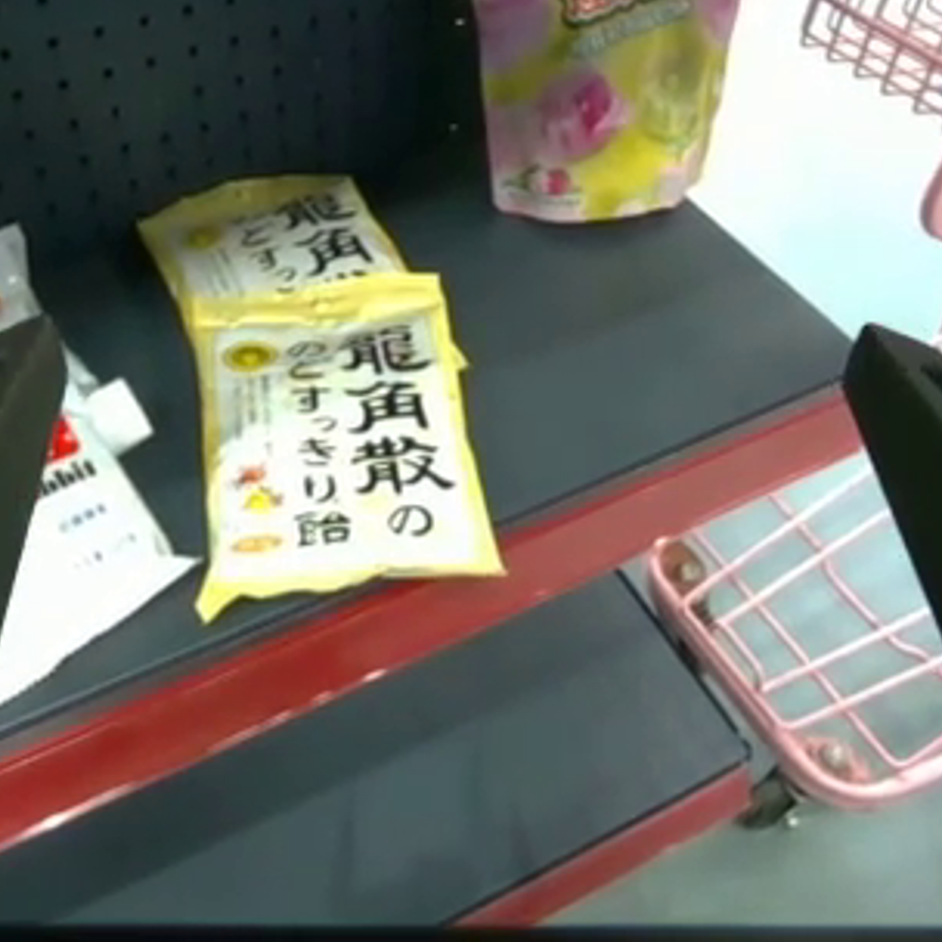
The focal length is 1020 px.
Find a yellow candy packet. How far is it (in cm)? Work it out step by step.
Position in the image: (336, 444)
Endpoints: (207, 458), (461, 419)
Size in pixels = √((461 - 207)² + (458 - 419)²) = 257 px
Physical size ≈ 12.1 cm
Depth = focal length × physical size / size in pixels = 1020 × 12.1 / 257 = 48.0 cm
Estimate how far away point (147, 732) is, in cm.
42.5
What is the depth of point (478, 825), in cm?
76.4
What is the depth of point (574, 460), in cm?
49.7
